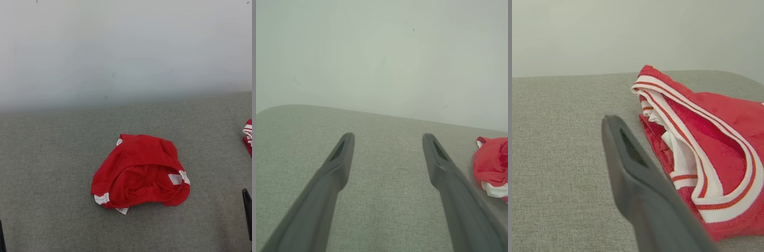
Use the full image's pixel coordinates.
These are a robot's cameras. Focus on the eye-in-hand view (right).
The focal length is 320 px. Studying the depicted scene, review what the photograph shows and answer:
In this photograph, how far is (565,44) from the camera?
65.2 centimetres

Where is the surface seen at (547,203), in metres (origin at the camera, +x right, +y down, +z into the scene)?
(-0.073, 0.064, 0.251)

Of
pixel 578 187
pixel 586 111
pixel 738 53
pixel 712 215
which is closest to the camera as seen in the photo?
pixel 712 215

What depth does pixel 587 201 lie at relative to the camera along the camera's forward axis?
25.8 centimetres

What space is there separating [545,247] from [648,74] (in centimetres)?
20.4

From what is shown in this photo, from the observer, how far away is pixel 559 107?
383 mm

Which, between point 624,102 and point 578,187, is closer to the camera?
point 578,187

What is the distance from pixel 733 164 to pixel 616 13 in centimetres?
46.6

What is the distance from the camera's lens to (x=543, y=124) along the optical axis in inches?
13.49

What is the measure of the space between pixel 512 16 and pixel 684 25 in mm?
358

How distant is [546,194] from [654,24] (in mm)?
514

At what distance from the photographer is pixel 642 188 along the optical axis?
0.274 ft

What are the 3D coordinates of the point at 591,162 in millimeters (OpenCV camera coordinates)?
(-44, 35, 299)

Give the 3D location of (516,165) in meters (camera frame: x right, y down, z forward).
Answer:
(-0.113, 0.038, 0.280)

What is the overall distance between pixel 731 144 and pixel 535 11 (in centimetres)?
48.1

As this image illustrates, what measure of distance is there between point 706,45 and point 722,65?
2.42 inches

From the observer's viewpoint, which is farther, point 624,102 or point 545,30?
point 545,30

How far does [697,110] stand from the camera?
32.8 centimetres

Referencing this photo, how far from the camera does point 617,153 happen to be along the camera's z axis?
9.5 cm

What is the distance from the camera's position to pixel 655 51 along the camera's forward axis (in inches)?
27.94

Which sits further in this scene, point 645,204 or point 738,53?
point 738,53

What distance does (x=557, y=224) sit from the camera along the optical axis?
9.28 inches

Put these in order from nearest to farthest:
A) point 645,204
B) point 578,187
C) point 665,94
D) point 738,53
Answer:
1. point 645,204
2. point 578,187
3. point 665,94
4. point 738,53
